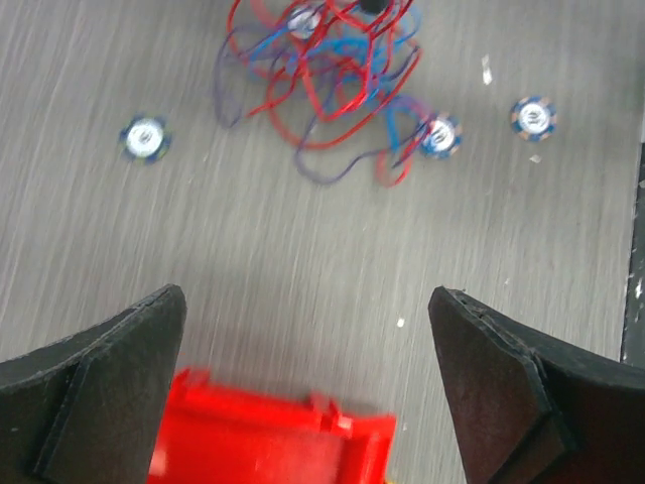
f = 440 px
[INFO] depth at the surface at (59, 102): 34.9 cm
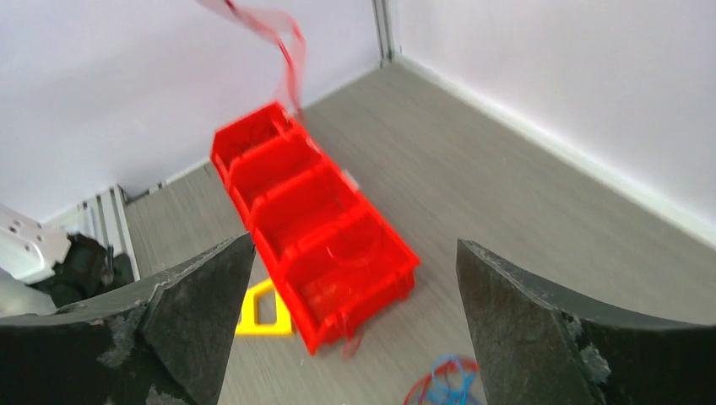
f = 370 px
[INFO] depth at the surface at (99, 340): 6.3 cm
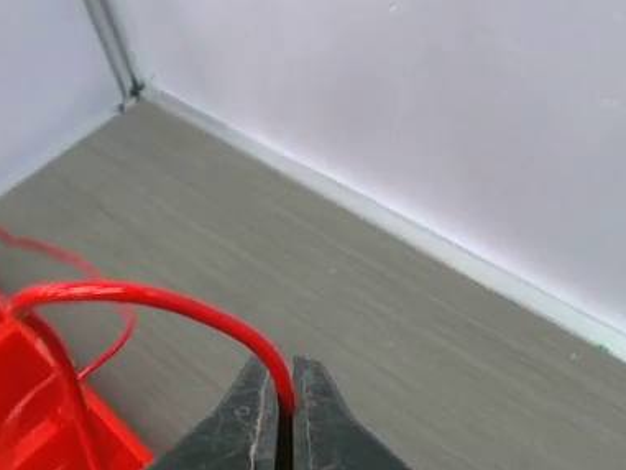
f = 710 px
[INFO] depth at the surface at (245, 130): 90.2 cm
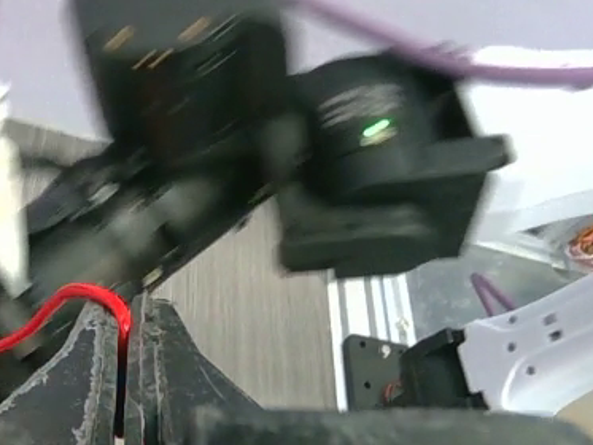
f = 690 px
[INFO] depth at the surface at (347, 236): 25.2 cm
